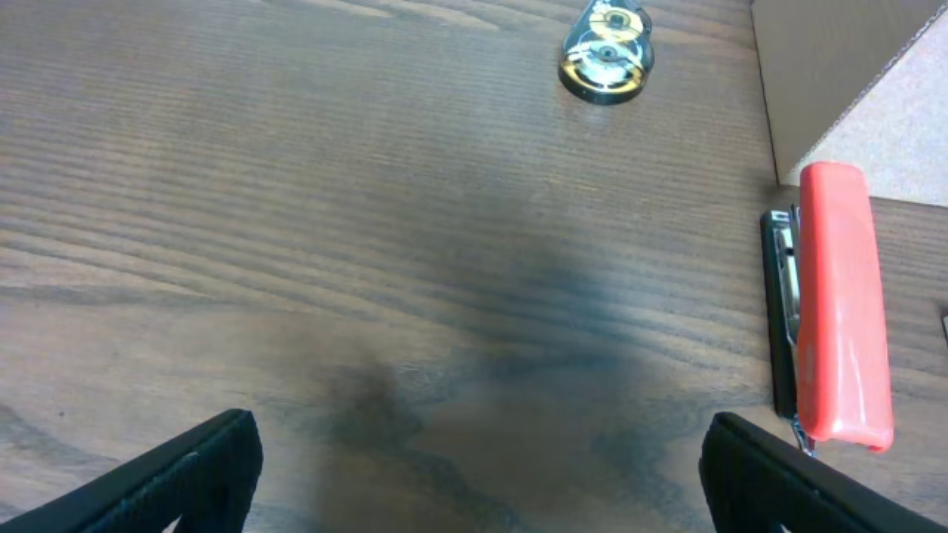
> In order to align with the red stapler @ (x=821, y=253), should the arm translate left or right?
right
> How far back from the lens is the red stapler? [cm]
16.4 centimeters
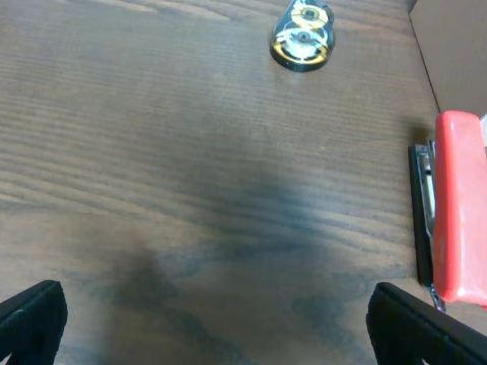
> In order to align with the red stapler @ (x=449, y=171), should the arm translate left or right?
right
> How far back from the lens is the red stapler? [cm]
16.5 centimeters
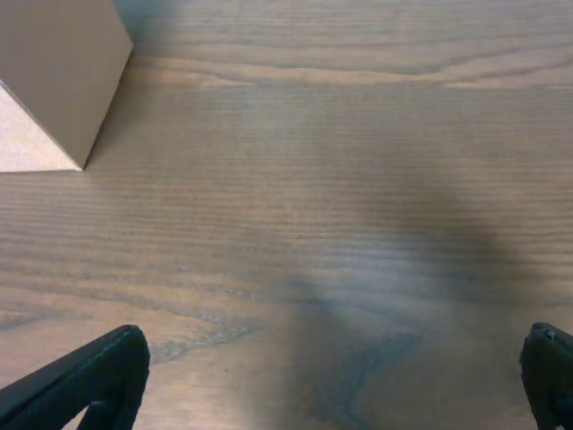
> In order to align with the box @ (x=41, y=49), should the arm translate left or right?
left
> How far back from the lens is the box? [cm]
21.3 centimeters
